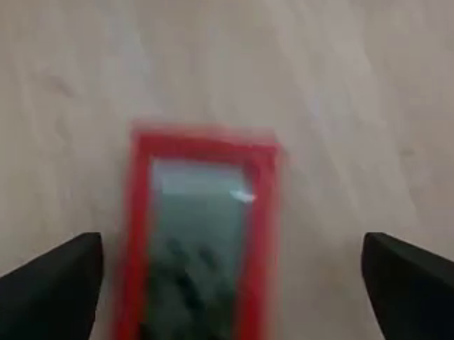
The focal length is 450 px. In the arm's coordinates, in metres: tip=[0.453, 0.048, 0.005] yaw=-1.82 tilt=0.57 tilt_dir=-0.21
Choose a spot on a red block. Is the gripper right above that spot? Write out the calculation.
Red block: pixel (192, 267)
Where the gripper would land: (229, 249)
Error right in the image ≈ -0.008 m
Error up in the image ≈ -0.004 m
Image right, in the arm's axes = (cos(yaw), sin(yaw)) = (cos(-1.82), sin(-1.82)) = (-0.247, -0.969)
Image up, in the arm's axes = (-sin(yaw), cos(yaw)) = (0.969, -0.247)
Move = error right × image right + error up × image up = -0.008 × (-0.247, -0.969) + (-0.004) × (0.969, -0.247) = (-0.002, 0.009) m
Goal = tip + move = (0.453, 0.048) + (-0.002, 0.009) = (0.451, 0.057) m
Length of the move = √((-0.002)² + 0.009²) = 0.009 m
Lined up (within 0.02 m)? 0.009 < 0.02, so yes
